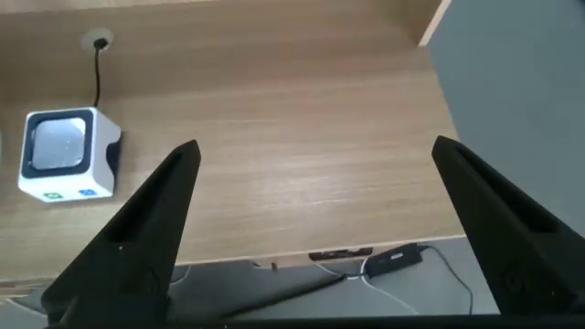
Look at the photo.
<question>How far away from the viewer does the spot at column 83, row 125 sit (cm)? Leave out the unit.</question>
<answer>38.8</answer>
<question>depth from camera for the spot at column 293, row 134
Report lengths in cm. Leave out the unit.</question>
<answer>45.8</answer>
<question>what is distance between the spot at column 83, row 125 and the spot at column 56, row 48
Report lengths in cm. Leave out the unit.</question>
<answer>20.0</answer>
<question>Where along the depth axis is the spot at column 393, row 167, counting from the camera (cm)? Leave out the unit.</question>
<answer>44.7</answer>
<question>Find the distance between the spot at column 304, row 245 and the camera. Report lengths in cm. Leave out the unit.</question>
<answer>40.1</answer>
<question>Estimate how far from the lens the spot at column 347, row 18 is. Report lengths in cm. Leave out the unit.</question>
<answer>54.1</answer>
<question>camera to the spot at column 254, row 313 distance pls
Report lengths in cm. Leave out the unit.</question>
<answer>103.9</answer>
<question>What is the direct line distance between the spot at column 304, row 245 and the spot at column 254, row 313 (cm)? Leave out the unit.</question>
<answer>77.3</answer>
